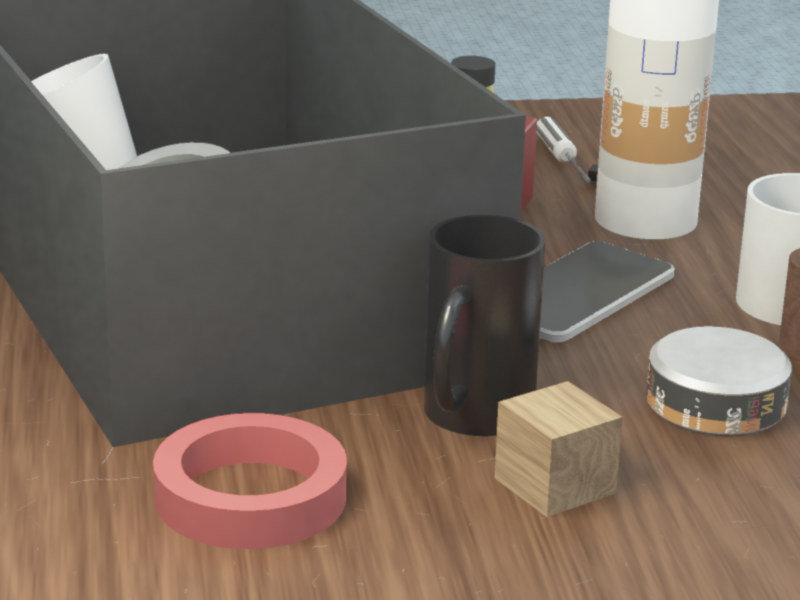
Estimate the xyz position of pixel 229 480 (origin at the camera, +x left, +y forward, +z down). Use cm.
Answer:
(9.6, 110.6, 10.2)

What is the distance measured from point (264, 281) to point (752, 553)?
315 mm

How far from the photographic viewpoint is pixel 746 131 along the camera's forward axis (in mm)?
1637

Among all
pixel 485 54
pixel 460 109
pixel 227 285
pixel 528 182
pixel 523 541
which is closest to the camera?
pixel 523 541

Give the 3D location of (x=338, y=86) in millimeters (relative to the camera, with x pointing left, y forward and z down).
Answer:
(44, 1415, -154)

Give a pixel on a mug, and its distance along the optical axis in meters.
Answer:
(481, 319), 1.126 meters

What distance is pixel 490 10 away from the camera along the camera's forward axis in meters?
4.730

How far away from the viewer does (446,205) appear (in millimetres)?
1165

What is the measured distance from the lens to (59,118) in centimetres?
113.9

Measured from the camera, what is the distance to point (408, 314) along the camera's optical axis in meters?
1.186

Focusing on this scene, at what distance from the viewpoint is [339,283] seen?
1.156 m

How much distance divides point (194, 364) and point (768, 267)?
1.307ft

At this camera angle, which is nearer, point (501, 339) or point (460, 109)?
point (501, 339)

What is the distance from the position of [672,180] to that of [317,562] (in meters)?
0.500

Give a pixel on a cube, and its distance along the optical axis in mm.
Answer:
(557, 448), 1063 mm

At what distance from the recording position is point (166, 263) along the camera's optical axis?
110.2 cm

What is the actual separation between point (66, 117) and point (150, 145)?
7.77 inches

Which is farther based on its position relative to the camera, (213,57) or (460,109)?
(213,57)

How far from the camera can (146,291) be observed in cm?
110.4
